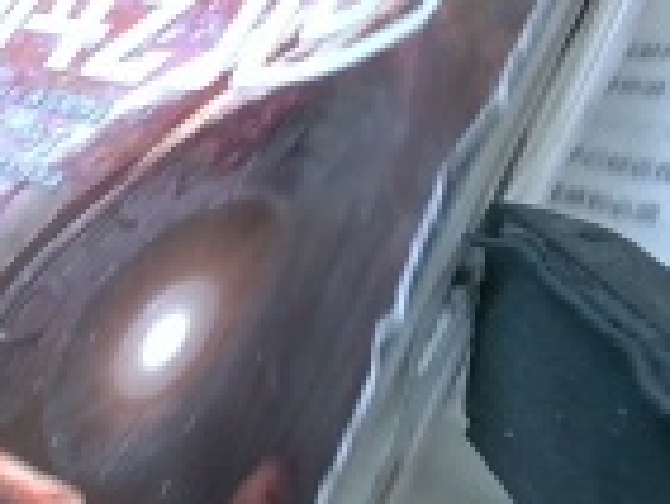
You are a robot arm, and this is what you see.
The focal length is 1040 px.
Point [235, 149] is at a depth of 17.4cm.
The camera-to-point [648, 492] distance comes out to 8.2cm.
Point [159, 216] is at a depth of 17.4cm.
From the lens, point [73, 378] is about 16.0cm away.
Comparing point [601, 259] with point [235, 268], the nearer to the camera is point [601, 259].
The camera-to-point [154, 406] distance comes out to 15.0cm.
